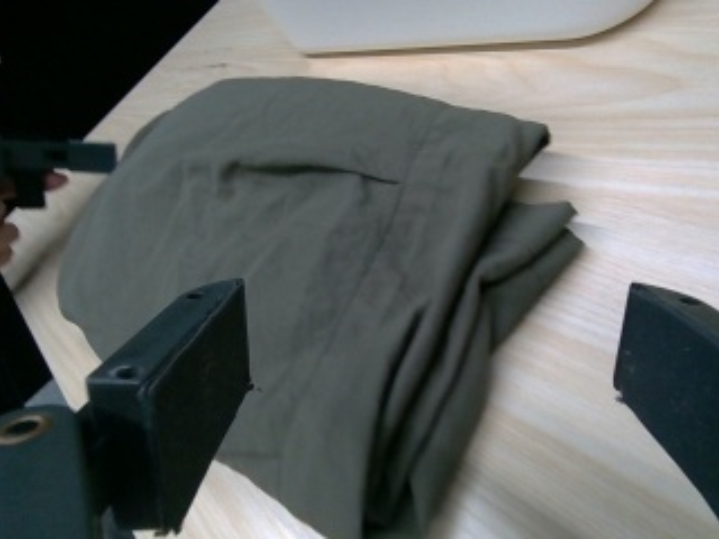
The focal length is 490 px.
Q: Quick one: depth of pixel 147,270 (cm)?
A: about 22.7 centimeters
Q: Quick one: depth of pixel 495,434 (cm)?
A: about 13.3 centimeters
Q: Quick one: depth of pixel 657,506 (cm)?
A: about 10.4 centimeters
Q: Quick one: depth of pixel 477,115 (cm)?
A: about 16.7 centimeters
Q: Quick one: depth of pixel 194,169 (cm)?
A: about 22.2 centimeters
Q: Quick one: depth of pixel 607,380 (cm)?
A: about 12.4 centimeters
